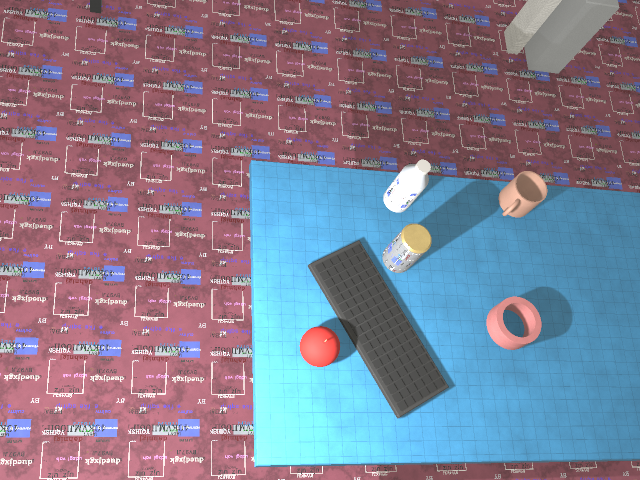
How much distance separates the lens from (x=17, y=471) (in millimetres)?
2119

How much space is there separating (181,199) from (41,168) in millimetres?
433

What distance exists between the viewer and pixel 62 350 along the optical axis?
2269 mm

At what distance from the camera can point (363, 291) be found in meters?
1.66

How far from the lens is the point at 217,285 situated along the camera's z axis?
246.6cm

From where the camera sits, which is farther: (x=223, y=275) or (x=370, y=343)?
(x=223, y=275)

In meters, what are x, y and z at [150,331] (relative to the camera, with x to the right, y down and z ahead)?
(-0.498, 0.269, 2.356)

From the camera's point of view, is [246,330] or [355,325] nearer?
[355,325]

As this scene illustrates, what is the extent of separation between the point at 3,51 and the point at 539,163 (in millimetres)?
1908

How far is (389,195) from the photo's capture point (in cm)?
174.5

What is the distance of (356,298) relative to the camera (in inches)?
64.94

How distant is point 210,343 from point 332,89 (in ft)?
3.41

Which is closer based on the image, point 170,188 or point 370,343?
point 370,343

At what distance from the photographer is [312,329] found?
5.104 feet

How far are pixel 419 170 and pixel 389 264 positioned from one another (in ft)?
0.69

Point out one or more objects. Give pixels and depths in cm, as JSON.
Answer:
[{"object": "bottle", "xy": [407, 186], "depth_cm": 167.3}]

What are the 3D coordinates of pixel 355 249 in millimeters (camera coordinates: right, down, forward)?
(75, 20, 1693)

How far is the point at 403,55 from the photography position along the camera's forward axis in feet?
9.88
